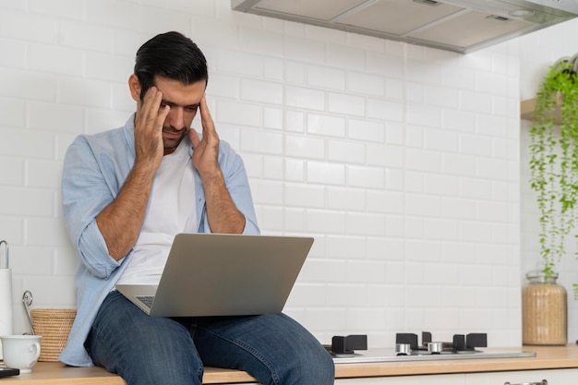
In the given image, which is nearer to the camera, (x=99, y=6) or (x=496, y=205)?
(x=99, y=6)

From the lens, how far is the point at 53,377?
212 centimetres

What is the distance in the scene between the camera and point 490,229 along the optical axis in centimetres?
384

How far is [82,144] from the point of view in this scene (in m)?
2.57

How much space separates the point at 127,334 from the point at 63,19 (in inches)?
46.8

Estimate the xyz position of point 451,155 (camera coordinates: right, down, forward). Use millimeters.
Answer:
(711, -161, 3754)

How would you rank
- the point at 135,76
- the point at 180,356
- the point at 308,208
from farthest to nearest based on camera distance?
the point at 308,208 → the point at 135,76 → the point at 180,356

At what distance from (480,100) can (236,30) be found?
1.25 m

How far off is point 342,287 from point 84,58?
1.32 meters

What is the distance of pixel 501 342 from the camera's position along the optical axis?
3.79m

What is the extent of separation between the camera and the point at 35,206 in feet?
9.07

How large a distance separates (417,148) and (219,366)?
5.14 feet

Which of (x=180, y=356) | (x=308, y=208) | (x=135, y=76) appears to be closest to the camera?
(x=180, y=356)

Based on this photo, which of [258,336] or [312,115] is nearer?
[258,336]

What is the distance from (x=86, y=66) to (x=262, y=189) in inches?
31.3

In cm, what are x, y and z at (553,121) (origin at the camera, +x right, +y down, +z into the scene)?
(125, -34, 407)

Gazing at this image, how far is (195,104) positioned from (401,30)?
120 cm

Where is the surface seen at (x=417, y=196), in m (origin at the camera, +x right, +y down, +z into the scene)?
(0.55, 0.02, 3.64)

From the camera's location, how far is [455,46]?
3.73m

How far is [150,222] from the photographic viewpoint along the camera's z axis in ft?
8.52

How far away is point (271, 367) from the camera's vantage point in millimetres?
2279

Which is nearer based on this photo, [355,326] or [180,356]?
[180,356]

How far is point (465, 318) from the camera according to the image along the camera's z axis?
372 centimetres
